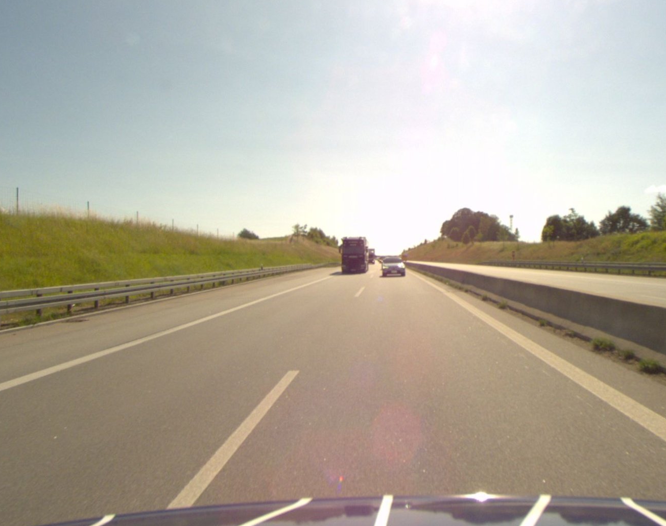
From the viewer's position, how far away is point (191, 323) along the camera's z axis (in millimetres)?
13457

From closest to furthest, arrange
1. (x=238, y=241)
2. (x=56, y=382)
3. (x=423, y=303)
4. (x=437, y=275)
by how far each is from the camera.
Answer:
(x=56, y=382)
(x=423, y=303)
(x=437, y=275)
(x=238, y=241)

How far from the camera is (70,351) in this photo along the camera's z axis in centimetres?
986

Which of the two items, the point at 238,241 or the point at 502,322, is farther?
the point at 238,241

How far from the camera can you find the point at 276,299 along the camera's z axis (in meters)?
19.6

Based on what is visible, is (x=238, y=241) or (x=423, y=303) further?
(x=238, y=241)

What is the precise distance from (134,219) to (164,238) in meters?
2.17

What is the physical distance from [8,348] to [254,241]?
1902 inches

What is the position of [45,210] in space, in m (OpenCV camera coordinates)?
(-13.81, -2.58, 24.81)

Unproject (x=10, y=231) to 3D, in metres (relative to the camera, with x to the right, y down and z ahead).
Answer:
(-12.42, -1.24, 20.02)

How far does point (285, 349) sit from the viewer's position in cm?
887

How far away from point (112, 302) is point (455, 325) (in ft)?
44.8

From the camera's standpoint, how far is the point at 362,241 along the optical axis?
4725 cm

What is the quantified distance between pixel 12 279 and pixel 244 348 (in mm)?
11674

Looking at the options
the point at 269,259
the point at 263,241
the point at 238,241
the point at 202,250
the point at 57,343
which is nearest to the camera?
the point at 57,343

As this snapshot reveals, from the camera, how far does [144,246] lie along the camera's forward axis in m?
28.6

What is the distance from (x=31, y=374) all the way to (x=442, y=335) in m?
7.28

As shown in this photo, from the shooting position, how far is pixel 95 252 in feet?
77.0

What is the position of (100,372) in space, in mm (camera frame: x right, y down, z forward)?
(-3604, 1733, 7918)

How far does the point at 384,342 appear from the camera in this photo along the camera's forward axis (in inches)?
355

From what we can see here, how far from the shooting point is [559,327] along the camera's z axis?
29.4 feet

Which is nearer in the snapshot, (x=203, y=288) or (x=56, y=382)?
(x=56, y=382)

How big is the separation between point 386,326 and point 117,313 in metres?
10.2
